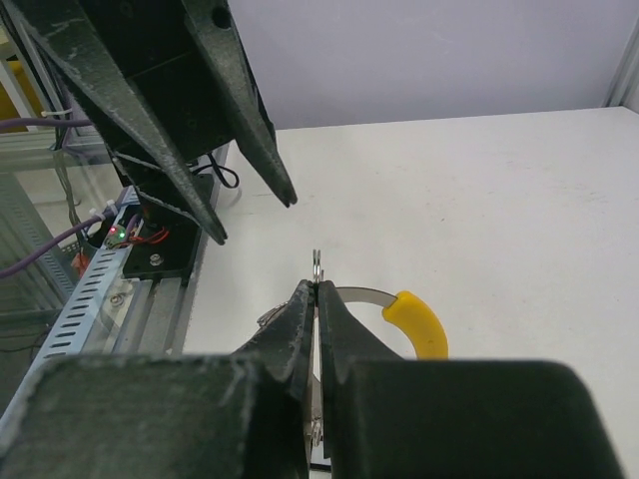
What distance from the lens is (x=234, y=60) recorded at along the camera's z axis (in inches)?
6.30

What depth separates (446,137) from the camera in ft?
2.020

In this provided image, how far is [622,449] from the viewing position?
0.826ft

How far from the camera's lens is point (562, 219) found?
1.452 ft

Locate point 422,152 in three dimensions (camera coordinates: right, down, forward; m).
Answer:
(0.152, -0.135, 0.581)

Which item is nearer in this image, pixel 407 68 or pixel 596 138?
pixel 596 138

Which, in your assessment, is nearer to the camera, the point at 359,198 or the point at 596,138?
the point at 359,198

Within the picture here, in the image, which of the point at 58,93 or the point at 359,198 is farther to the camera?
the point at 58,93

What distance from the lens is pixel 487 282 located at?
371mm

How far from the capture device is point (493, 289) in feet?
1.194

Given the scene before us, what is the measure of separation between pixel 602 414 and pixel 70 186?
2.608ft

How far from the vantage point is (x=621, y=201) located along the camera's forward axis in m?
0.463

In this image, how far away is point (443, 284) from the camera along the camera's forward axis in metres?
0.372

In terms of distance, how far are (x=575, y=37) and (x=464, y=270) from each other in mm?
554

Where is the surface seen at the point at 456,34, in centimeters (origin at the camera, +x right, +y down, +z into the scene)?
(22.7, -34.7, 64.3)

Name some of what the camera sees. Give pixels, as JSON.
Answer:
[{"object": "small wire ring", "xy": [318, 265]}]

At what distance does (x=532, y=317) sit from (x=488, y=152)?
31.7 cm

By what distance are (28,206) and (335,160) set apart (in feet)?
2.129
